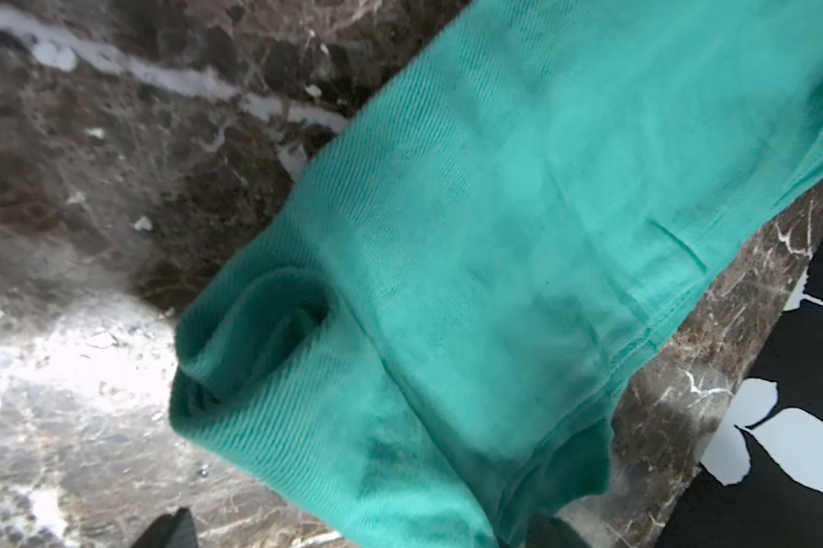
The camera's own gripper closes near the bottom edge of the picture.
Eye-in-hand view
Depth to the fabric seen at column 416, row 346, please.
7.0in.
Tell me the sideways offset of the fabric seen at column 416, row 346 relative to the end effector.
Right 0.7in.
